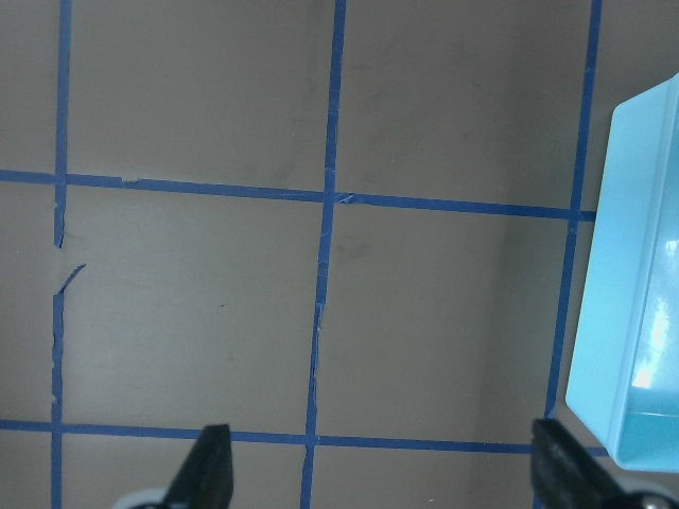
Find the distance between the spot at (605, 413) and the camera.
Answer: That's 417 mm.
In this picture, how far from the camera is the spot at (341, 292)?
Answer: 474 mm, roughly.
the depth at the spot at (467, 293)?
Answer: It's roughly 480 mm from the lens.
